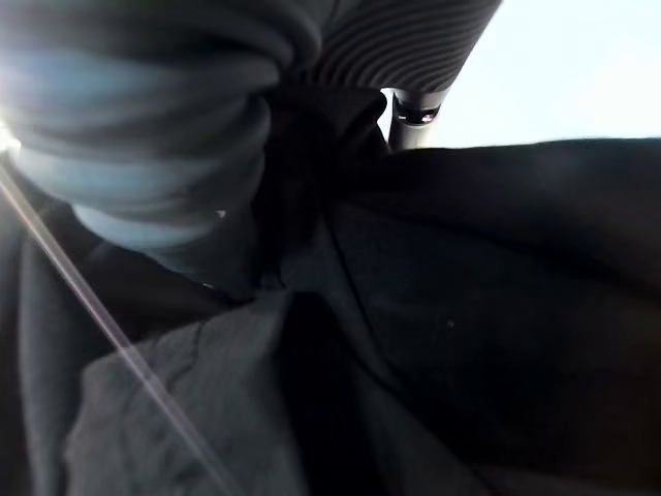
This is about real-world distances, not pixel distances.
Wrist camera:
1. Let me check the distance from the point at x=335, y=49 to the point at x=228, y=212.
approx. 2.4 inches
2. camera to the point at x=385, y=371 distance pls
approx. 3.0 inches
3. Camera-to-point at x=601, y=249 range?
approx. 2.9 inches
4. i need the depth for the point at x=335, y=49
approx. 3.7 inches
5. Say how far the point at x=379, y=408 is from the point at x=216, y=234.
approx. 2.1 inches
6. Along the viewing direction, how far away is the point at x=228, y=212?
approx. 2.7 inches
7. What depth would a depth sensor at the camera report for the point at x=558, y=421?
approx. 2.6 inches
